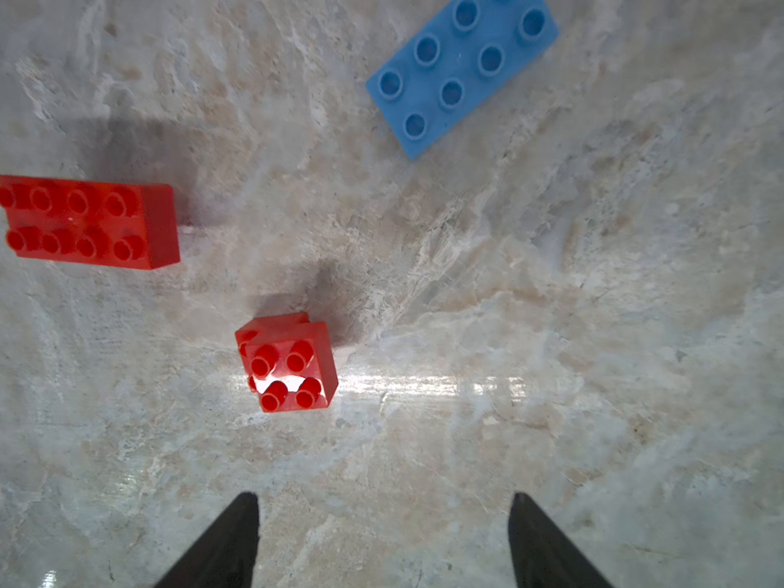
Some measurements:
Horizontally in the photo, is the path from the longer red block at <88, 222> to the blue brick at <460, 70> to the right or to the left?
=> right
Ignoring horizontal offset, is the longer red block at <88, 222> down or up from the blue brick at <460, 70> in the frame?
=> down
Advancing 20 centimetres: do the gripper fingertips stop short of the blue brick at <460, 70>?
=> no
